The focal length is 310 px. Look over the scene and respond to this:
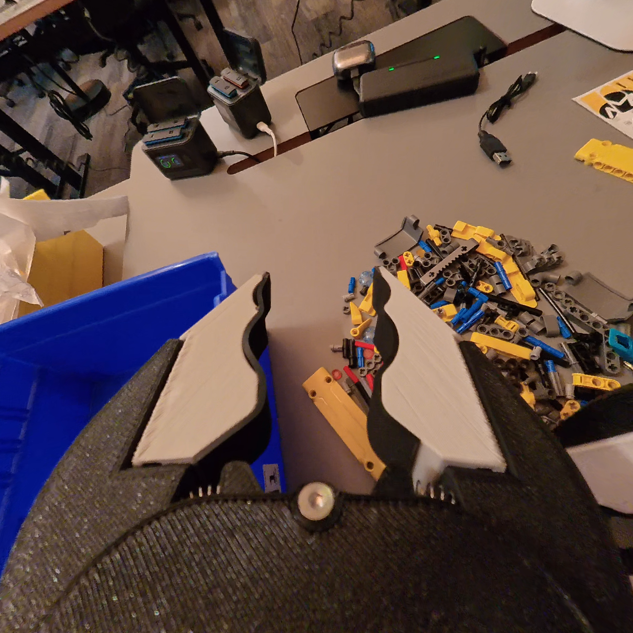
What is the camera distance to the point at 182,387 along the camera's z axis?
7.9 centimetres

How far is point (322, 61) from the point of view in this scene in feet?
1.454

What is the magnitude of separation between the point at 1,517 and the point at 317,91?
53.9 cm

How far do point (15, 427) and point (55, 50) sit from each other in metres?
1.628

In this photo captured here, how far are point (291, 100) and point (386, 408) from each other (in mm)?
484

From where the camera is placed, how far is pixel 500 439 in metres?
0.066

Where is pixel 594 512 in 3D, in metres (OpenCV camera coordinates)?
(0.049, 0.035, 0.054)

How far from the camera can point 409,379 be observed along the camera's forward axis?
80 millimetres

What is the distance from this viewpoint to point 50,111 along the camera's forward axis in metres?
2.593

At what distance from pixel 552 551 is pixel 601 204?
0.306 metres

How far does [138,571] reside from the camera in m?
0.046

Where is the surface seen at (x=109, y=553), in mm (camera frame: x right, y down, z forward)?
(-31, 36, 49)

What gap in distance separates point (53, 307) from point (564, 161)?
0.436 meters

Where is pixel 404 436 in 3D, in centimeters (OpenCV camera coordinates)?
(2.0, 2.6, 6.8)

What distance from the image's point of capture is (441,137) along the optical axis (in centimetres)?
32.1

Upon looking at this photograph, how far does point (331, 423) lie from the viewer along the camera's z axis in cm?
22.8

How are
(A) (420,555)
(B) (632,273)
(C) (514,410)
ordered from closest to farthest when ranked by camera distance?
1. (A) (420,555)
2. (C) (514,410)
3. (B) (632,273)

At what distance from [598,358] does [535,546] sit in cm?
21.5

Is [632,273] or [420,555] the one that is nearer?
[420,555]

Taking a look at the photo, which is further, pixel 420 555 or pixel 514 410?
pixel 514 410

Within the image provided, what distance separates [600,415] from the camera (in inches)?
4.47

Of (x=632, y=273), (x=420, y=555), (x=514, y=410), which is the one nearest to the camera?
(x=420, y=555)
